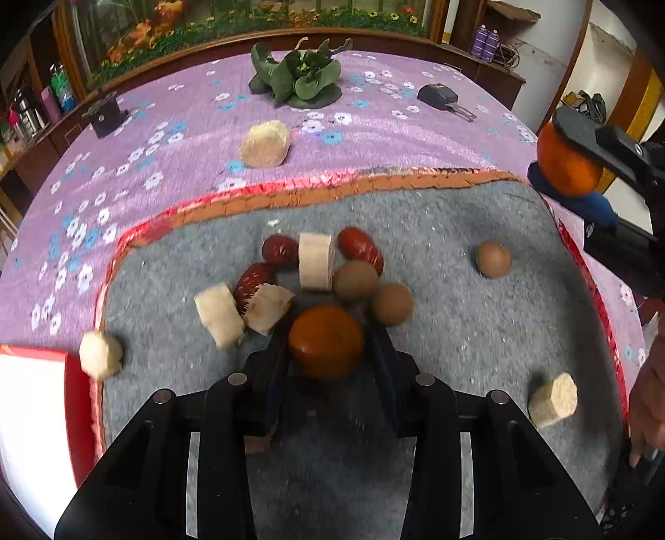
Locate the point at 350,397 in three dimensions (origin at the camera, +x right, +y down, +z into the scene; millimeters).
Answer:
(10, 61, 113)

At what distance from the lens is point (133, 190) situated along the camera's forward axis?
18.4 centimetres

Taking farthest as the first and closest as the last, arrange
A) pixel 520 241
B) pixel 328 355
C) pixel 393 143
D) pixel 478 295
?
1. pixel 393 143
2. pixel 520 241
3. pixel 478 295
4. pixel 328 355

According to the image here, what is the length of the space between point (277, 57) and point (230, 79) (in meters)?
0.126

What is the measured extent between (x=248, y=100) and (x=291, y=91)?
0.065 metres

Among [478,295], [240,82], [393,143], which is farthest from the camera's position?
[240,82]

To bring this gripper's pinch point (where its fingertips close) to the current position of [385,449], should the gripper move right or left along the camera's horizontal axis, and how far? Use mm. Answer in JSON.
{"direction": "right", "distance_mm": 27}

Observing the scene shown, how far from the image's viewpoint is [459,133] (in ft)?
0.823

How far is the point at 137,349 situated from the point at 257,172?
156 millimetres

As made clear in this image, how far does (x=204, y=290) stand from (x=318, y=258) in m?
0.070

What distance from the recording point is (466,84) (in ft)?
1.190

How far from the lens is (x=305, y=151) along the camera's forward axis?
206 millimetres

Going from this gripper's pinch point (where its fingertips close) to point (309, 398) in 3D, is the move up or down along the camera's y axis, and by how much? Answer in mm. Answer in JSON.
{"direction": "down", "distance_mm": 26}

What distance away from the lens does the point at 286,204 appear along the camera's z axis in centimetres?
16.3

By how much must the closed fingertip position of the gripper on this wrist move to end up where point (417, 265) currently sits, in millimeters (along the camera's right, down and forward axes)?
(54, -38, 20)

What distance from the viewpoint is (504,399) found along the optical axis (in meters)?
0.061

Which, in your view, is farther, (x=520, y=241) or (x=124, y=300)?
(x=520, y=241)

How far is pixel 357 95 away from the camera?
0.919ft

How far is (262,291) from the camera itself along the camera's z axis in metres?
0.117

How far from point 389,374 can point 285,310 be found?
57 mm

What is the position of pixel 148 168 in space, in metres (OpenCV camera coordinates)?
(-0.187, -0.107, 0.200)

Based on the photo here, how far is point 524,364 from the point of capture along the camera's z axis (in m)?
0.121

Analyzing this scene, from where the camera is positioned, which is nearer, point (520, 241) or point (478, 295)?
point (478, 295)

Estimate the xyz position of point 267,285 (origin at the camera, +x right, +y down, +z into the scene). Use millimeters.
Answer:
(-29, 7, 119)

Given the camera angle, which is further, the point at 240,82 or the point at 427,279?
the point at 240,82

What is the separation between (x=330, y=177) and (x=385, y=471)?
0.186 metres

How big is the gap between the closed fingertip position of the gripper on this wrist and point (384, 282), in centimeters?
4.5
